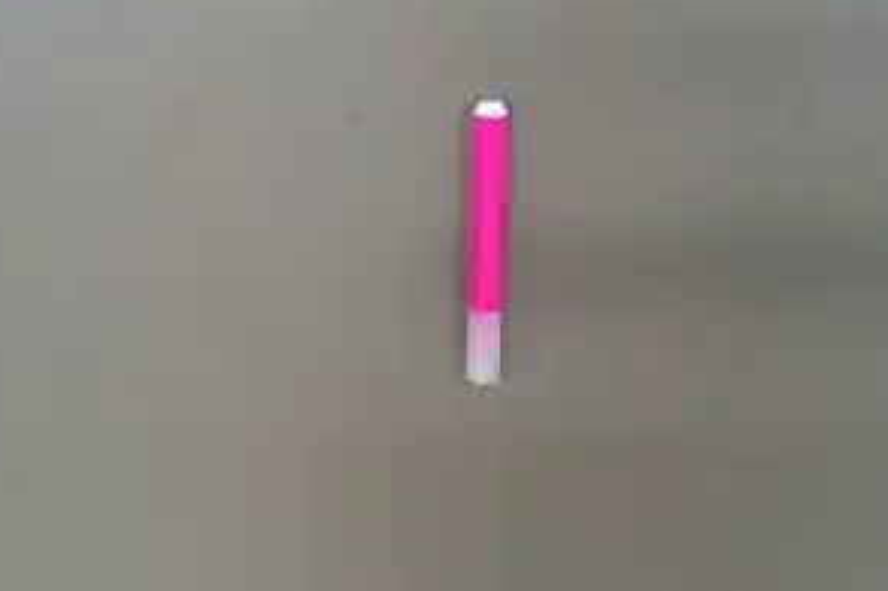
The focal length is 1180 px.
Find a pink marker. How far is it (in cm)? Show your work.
Position in the image: (489, 213)
Edges: (482, 383), (492, 102)
Apparent size = √((492 − 482)² + (383 − 102)²) = 281 px
Physical size ≈ 13.3 cm
Depth = focal length × physical size / apparent size = 1180 × 13.3 / 281 = 55.9 cm
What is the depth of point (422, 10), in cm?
52.6
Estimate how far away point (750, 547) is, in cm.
58.8
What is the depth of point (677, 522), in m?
0.585
